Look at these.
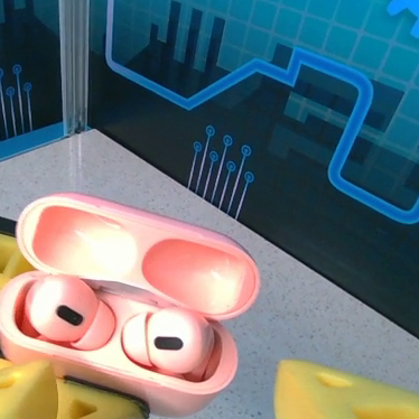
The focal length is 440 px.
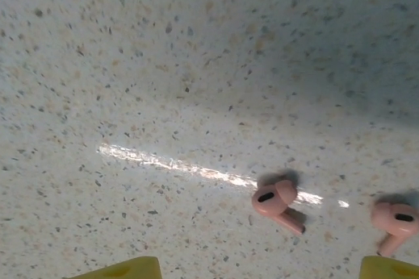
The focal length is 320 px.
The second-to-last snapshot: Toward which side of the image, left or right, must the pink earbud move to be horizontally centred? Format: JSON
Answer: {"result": "right"}
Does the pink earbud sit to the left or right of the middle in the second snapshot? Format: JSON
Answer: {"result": "right"}
